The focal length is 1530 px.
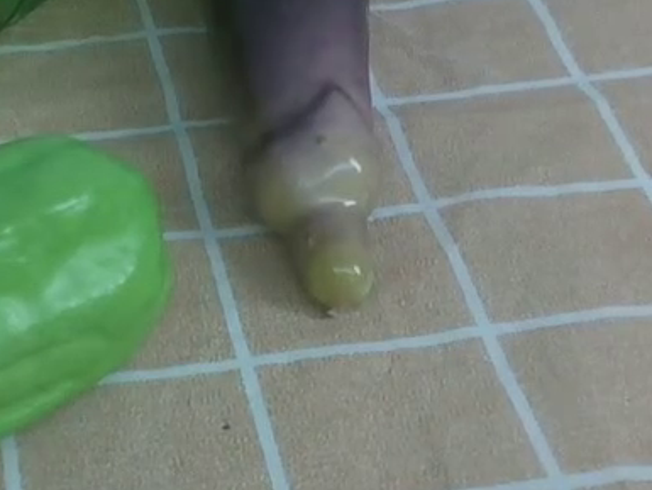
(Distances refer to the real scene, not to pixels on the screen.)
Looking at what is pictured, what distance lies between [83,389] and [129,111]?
0.104 metres

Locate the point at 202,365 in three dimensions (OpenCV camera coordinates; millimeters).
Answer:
(-24, 24, 302)

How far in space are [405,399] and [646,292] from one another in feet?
0.194

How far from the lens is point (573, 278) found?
0.328 metres

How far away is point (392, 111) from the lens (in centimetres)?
36.8

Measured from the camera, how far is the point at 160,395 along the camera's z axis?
29.6 cm

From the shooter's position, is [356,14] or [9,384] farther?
[356,14]

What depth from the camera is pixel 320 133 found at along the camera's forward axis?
0.321m

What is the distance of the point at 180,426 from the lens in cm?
29.0

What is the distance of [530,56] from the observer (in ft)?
1.272

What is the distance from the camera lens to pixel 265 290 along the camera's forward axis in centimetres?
32.0

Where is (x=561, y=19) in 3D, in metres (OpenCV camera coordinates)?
(0.057, -0.056, 0.400)

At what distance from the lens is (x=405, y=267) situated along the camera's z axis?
32.8 centimetres

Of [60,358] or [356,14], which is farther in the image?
[356,14]

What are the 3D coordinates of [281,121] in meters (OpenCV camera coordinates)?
(-0.009, -0.026, 0.325)

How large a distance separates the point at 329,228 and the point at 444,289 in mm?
28

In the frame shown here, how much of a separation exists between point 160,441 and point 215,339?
0.029 metres

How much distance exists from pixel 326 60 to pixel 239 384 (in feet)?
0.253

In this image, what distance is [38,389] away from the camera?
267 millimetres

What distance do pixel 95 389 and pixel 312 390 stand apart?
4.2 cm
